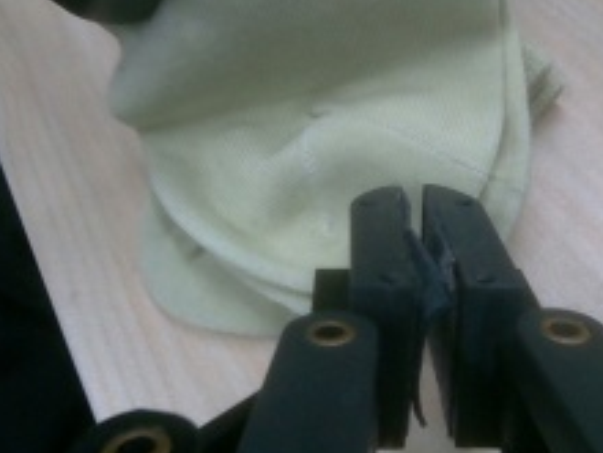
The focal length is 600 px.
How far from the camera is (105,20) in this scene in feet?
0.325

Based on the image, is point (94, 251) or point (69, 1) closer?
point (69, 1)

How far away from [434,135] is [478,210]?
0.021m

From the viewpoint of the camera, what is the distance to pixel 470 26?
0.341 ft

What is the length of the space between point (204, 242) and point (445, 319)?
0.176ft

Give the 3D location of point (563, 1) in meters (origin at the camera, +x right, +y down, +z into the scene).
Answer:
(0.065, -0.056, 0.141)

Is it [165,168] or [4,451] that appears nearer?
[165,168]

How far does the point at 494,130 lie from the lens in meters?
0.098

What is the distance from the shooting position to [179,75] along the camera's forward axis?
0.382 ft

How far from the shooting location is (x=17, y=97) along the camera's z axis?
0.599 feet

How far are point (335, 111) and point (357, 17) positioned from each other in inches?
0.74

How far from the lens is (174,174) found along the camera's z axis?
0.121 m

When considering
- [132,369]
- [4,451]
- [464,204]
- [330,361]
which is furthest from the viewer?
[4,451]

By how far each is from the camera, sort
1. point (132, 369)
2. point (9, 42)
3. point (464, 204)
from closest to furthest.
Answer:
point (464, 204) < point (132, 369) < point (9, 42)

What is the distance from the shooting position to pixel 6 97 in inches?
7.23

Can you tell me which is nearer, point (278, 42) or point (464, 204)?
point (464, 204)

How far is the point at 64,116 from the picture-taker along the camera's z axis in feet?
0.571

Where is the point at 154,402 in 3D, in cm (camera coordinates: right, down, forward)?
(-3.1, 3.8, 13.4)

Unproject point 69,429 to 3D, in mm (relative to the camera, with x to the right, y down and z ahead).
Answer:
(-85, 75, 233)

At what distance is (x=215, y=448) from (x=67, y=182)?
123 millimetres

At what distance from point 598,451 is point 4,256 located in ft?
0.893

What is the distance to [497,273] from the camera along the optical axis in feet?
0.235

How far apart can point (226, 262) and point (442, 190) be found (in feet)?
0.137
